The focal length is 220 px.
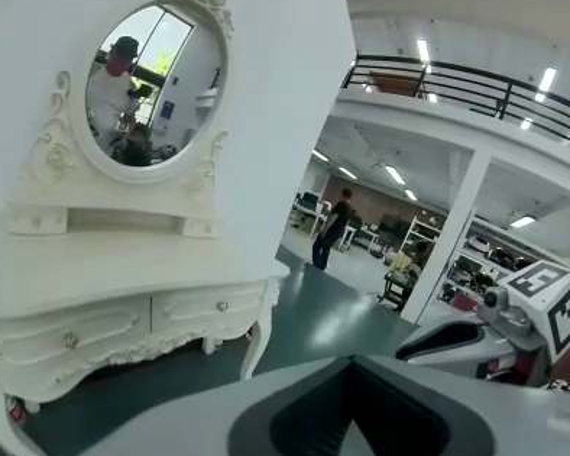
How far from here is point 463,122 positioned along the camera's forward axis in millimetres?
2342

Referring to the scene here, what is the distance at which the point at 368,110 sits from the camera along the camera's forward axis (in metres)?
3.398

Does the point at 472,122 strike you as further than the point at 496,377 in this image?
Yes

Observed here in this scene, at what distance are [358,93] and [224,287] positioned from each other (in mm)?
4050

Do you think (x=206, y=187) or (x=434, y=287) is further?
(x=434, y=287)

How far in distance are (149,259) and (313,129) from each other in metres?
1.205

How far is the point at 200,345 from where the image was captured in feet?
4.009

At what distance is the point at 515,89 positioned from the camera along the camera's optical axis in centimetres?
198.7

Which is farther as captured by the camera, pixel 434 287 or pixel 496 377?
pixel 434 287

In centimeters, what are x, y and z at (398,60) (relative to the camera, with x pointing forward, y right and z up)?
(311.1, 181.6, 311.2)

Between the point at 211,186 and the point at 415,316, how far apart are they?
2887 mm

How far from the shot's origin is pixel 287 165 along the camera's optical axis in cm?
134.6

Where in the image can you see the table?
(91, 293)

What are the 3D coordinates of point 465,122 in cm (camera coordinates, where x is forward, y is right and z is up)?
(232.2, 244.8, 163.4)

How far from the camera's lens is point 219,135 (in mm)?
916

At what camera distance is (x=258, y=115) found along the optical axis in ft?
3.459

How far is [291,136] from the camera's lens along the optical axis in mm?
1280

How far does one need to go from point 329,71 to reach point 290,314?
6.384 ft
